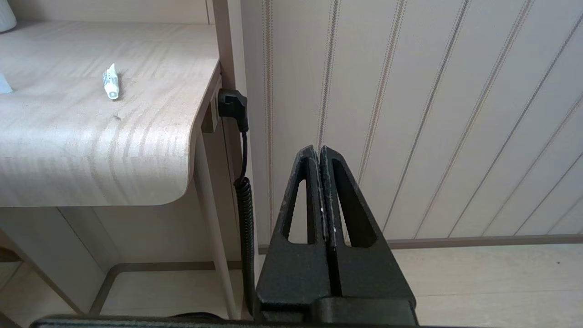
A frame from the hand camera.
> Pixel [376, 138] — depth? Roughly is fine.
It's 737 millimeters away.
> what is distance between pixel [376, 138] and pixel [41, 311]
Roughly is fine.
It comes to 1089 millimeters.
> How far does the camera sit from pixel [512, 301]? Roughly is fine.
It's roughly 925 millimeters from the lens.
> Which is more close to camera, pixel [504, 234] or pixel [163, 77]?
That would be pixel [163, 77].
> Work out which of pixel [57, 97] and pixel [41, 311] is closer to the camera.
The closer one is pixel [57, 97].
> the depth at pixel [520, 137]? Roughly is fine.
Maybe 758 millimeters.
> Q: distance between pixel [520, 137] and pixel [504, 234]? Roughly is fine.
Around 466 millimeters.
